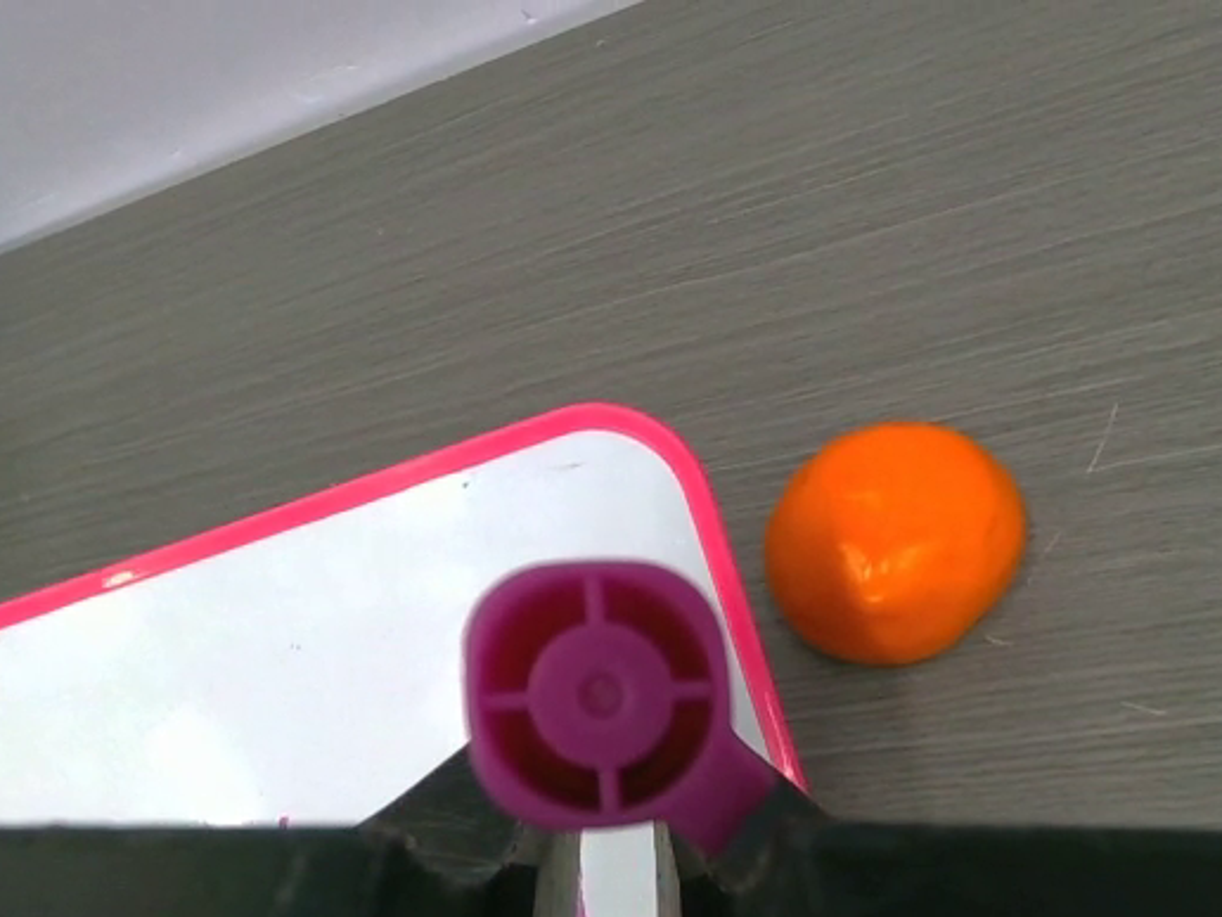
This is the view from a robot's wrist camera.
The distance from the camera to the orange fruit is 0.278m.
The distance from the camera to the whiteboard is 0.215m.
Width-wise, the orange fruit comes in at 0.082m.
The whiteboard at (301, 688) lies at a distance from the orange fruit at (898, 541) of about 0.172m.
